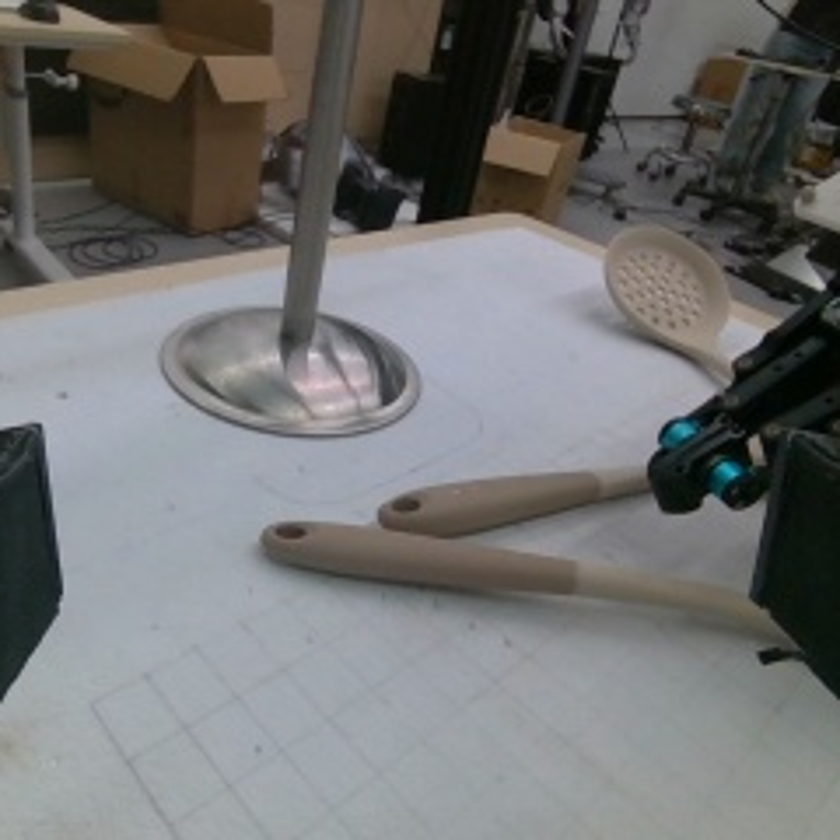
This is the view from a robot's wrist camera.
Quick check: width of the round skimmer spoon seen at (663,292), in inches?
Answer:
4.0 inches
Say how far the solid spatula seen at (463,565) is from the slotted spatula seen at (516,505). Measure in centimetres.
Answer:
5.7 centimetres
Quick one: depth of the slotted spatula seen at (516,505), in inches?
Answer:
13.4 inches
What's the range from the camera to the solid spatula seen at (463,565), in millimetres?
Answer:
296 millimetres
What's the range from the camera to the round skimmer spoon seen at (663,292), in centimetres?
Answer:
56.4 centimetres
